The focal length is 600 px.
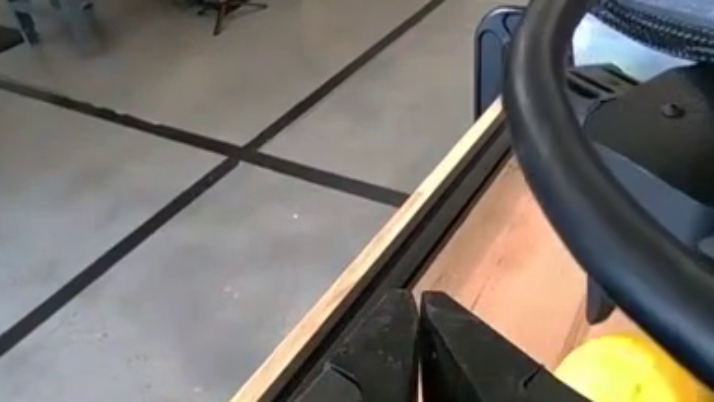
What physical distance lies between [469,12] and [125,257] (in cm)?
196.7

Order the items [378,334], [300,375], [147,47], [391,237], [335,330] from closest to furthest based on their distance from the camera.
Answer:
[378,334] → [300,375] → [335,330] → [391,237] → [147,47]

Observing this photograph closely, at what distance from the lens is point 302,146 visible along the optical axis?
2136mm

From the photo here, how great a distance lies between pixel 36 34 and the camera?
351.7 cm

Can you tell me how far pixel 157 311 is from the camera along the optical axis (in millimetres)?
1587

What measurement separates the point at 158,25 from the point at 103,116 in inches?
39.93

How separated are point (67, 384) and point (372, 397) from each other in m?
1.59

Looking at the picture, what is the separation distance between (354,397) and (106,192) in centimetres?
220.0

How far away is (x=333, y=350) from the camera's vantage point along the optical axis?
0.30 m

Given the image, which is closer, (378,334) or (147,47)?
(378,334)

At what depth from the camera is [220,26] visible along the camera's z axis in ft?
10.60

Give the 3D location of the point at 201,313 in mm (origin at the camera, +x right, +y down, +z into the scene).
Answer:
(-400, 292, 1554)

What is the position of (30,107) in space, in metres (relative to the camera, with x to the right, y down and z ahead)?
(-1.483, -0.425, 2.761)

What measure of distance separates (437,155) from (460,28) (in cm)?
103.3

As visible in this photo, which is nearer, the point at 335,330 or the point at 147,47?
the point at 335,330

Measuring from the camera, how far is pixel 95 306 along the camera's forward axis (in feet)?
5.37

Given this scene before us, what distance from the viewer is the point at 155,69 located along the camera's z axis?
2.90m

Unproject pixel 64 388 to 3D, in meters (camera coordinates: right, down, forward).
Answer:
(-0.698, 0.447, 1.428)

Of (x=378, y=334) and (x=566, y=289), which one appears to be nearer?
(x=378, y=334)

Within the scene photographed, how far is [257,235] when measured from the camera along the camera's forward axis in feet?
5.82

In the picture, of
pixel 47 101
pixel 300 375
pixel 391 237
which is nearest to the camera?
pixel 300 375

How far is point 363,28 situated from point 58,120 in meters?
1.44

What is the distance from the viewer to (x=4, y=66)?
126.54 inches
